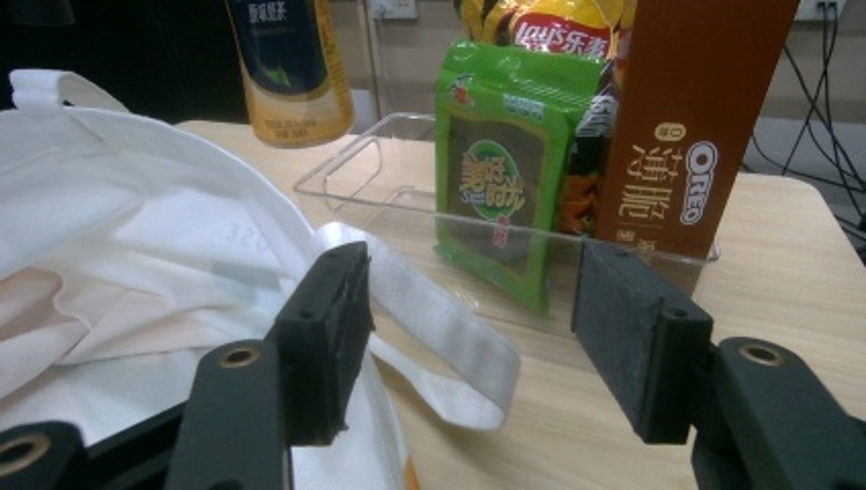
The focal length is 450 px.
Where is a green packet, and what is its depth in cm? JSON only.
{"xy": [515, 92], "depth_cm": 23.8}
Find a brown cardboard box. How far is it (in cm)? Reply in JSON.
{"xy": [705, 45], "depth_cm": 16.8}
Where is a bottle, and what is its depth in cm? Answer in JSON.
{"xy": [297, 84], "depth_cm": 19.6}
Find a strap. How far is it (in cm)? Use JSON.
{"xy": [43, 86], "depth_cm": 18.7}
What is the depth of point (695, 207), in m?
0.205
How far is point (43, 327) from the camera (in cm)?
26.9
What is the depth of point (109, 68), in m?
1.194
